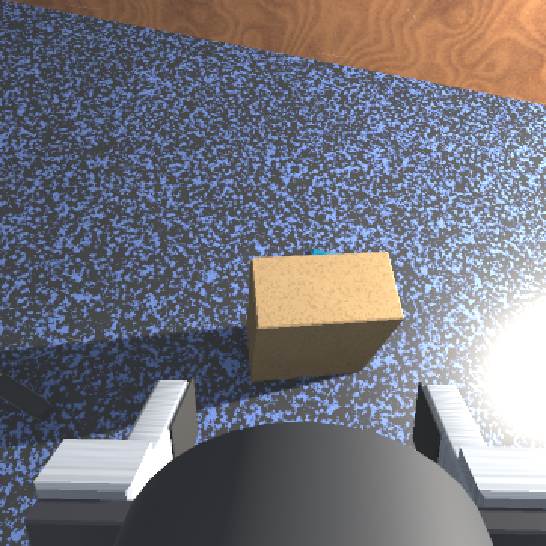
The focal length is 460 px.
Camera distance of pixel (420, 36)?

Approximately 46.2 cm.

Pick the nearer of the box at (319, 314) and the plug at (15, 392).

The box.

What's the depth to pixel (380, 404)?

Approximately 28.6 cm.

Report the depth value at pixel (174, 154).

Approximately 37.0 cm.

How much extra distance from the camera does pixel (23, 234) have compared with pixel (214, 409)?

Approximately 4.7 cm.

